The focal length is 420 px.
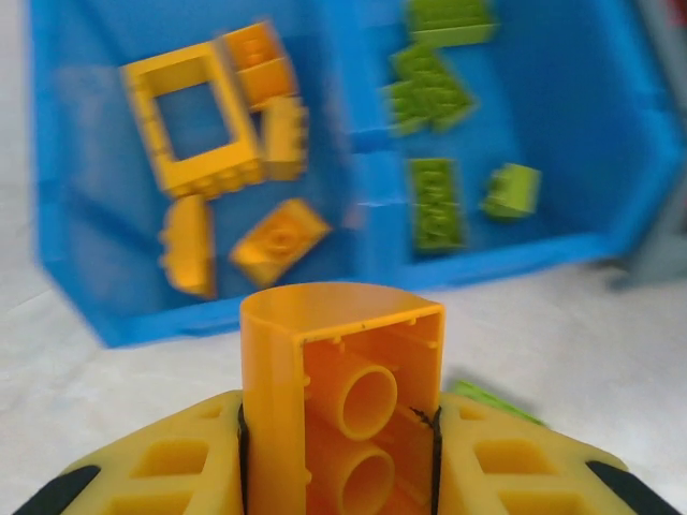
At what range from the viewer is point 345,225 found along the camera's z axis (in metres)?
0.255

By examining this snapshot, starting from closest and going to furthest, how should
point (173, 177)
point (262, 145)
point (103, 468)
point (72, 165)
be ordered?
point (103, 468)
point (72, 165)
point (173, 177)
point (262, 145)

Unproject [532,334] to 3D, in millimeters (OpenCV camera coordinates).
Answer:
(137, 53, 294)

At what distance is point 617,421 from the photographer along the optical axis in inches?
11.19

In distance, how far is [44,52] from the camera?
19.9 cm

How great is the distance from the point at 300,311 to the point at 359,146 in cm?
13.0

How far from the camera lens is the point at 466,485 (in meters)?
0.056

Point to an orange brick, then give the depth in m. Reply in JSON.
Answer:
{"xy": [344, 398], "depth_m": 0.071}

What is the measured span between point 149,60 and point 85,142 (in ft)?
0.314

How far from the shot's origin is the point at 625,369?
0.292 m

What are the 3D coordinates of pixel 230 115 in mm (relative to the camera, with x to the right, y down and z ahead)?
(-71, -95, 277)

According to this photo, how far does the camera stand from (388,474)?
0.080 metres

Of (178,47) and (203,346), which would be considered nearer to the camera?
(203,346)

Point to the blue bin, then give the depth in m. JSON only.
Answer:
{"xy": [75, 214], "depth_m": 0.197}

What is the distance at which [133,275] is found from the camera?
24.6 centimetres

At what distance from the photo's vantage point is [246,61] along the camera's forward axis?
283 millimetres

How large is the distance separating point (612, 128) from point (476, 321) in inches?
5.62

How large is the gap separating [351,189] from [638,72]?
0.527ft
